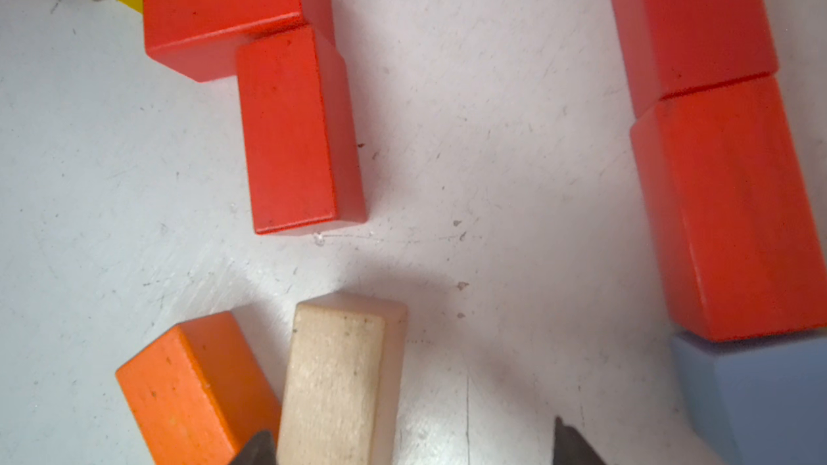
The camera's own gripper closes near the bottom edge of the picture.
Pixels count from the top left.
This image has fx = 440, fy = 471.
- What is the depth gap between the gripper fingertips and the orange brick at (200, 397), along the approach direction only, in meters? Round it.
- Around 0.04 meters forward.
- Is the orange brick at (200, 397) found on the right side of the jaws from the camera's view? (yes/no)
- No.
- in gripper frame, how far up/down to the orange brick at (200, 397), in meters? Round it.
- The gripper should go 0.03 meters down.
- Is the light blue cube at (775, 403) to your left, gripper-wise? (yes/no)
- No.
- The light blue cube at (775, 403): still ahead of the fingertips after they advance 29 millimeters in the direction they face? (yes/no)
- No.
